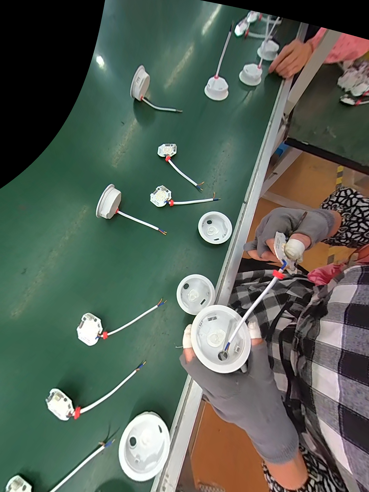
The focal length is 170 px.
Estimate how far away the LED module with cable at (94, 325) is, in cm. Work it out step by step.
Edges: (79, 340), (162, 299)
Real size ≈ 17.2 cm
Size in pixels = √((162 − 79)² + (340 − 299)²) = 93 px
Depth = focal length × real size ÷ size in pixels = 170 × 17.2 ÷ 93 = 31.4 cm
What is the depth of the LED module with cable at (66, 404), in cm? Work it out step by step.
Edges: (48, 394), (144, 365)
Real size ≈ 16.2 cm
Size in pixels = √((144 − 48)² + (394 − 365)²) = 100 px
Depth = focal length × real size ÷ size in pixels = 170 × 16.2 ÷ 100 = 27.5 cm
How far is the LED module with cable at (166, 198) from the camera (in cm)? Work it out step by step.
Edges: (152, 203), (220, 198)
Real size ≈ 15.9 cm
Size in pixels = √((220 − 152)² + (203 − 198)²) = 68 px
Depth = focal length × real size ÷ size in pixels = 170 × 15.9 ÷ 68 = 39.8 cm
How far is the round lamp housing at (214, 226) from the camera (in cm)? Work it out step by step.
Edges: (197, 228), (232, 228)
Real size ≈ 7.7 cm
Size in pixels = 232 − 197 = 35 px
Depth = focal length × real size ÷ size in pixels = 170 × 7.7 ÷ 35 = 37.4 cm
